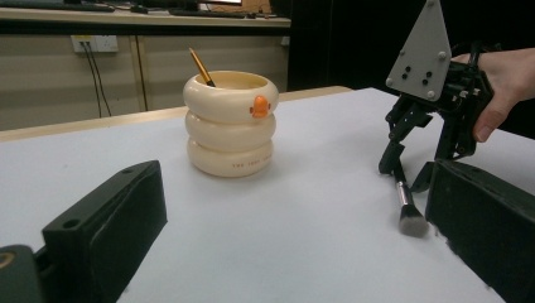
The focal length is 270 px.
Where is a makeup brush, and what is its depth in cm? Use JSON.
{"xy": [413, 222], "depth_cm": 24.2}
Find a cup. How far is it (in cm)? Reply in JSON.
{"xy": [231, 123], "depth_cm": 26.8}
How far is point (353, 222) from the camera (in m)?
0.256
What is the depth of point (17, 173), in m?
0.281
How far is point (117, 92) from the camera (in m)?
1.332
